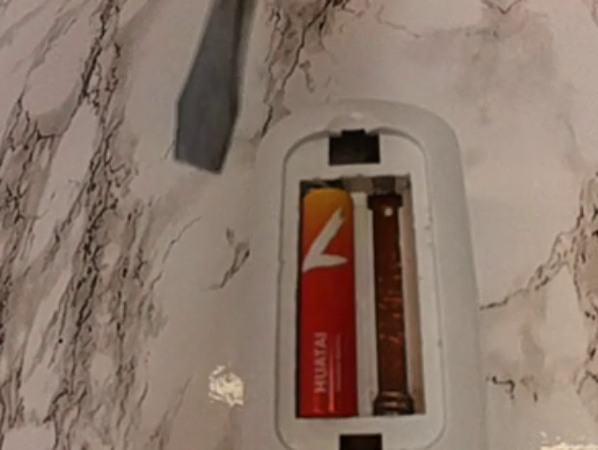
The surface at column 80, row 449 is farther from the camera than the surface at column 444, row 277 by 2.9 inches.
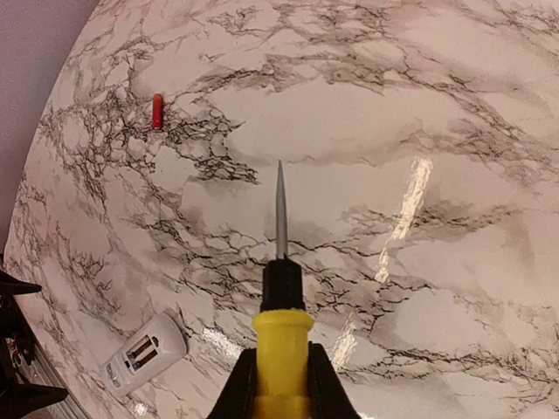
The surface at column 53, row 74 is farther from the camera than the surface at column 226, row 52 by 9.4 inches.
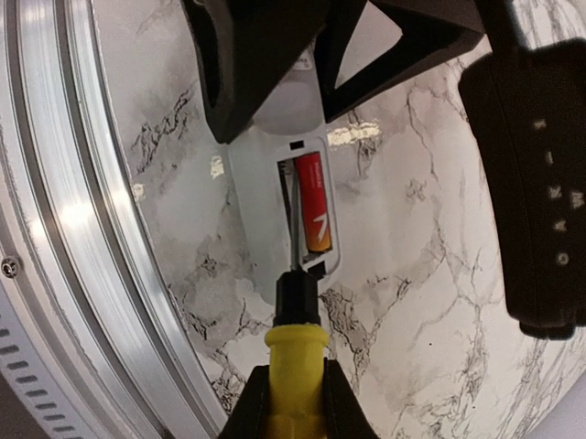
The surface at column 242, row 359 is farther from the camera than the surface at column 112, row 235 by 1.2 inches.
